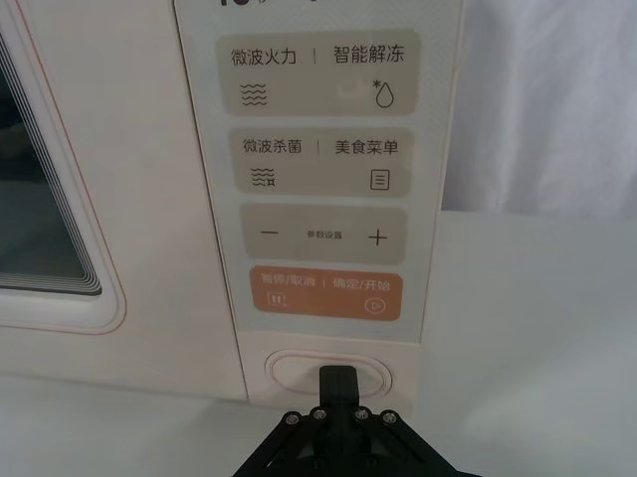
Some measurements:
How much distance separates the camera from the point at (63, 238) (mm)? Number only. 168
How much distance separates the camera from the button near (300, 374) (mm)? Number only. 179
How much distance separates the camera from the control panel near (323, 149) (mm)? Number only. 123
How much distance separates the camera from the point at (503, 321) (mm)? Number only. 259
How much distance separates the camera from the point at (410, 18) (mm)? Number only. 102
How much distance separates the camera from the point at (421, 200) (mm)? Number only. 128
